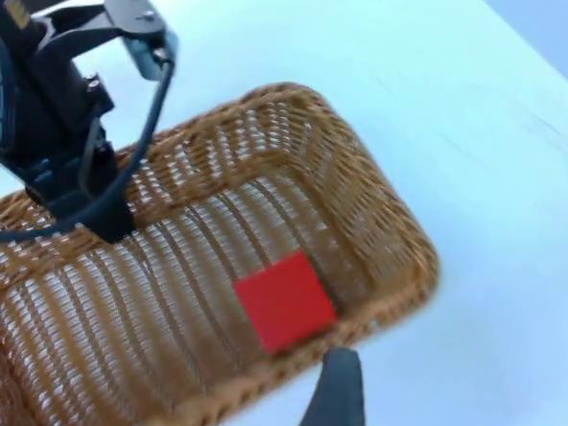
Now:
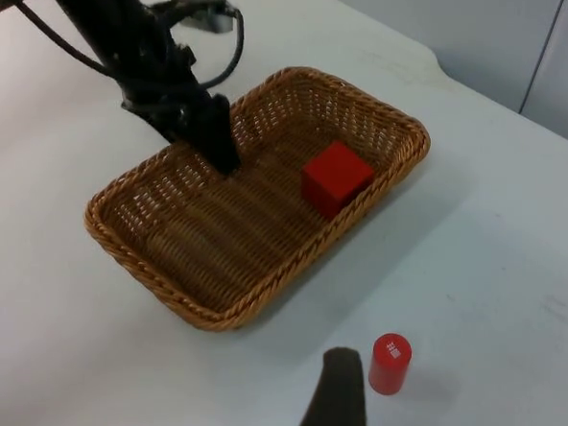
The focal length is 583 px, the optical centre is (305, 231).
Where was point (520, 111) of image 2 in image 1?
out of view
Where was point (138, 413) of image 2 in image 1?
out of view
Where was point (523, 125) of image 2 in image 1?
out of view
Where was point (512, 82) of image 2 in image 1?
out of view
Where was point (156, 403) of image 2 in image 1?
out of view
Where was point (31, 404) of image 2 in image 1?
out of view
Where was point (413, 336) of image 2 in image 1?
out of view
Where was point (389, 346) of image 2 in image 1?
out of view
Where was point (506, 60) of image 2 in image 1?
out of view
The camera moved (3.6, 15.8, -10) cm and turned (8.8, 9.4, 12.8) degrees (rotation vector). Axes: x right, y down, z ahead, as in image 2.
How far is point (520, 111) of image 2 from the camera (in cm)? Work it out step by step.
Same point in image 1: out of view, so can't triangulate
Estimated depth ≈ 72.9 cm
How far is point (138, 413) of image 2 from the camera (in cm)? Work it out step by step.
Same point in image 1: out of view, so can't triangulate
Estimated depth ≈ 47.8 cm
